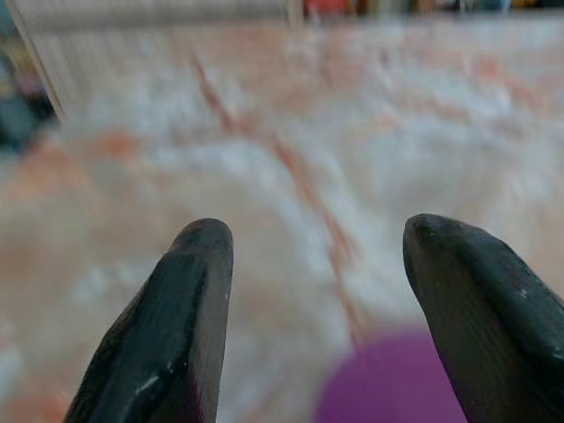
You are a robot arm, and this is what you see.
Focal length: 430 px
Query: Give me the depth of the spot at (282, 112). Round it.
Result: 45 centimeters
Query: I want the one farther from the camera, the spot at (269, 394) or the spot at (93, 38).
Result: the spot at (93, 38)
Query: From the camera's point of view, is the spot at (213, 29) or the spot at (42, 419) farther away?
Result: the spot at (213, 29)
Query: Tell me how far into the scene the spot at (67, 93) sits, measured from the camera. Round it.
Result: 94 centimeters
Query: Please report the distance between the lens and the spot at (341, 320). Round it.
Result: 25 centimeters
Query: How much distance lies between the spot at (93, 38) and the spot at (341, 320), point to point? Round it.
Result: 85 centimeters
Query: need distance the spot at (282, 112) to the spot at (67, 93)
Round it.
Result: 71 centimeters
